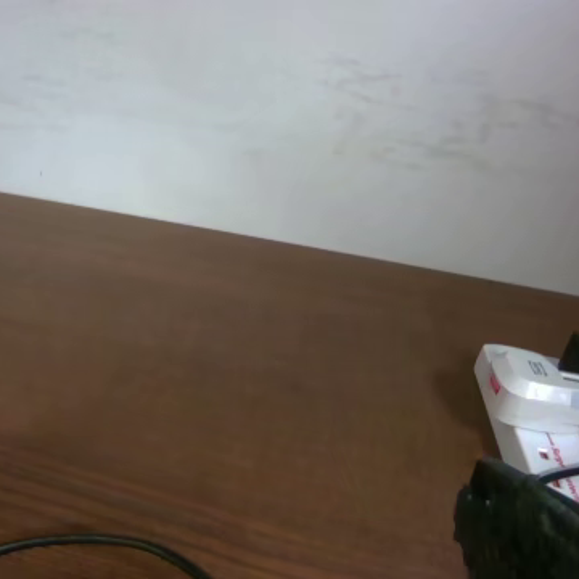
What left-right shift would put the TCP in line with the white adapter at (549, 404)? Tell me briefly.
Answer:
It's 8.1 inches to the right.
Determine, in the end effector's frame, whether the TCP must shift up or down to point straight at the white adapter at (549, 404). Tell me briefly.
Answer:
Go down.
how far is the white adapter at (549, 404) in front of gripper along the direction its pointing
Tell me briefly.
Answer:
I'd say 7.7 inches.
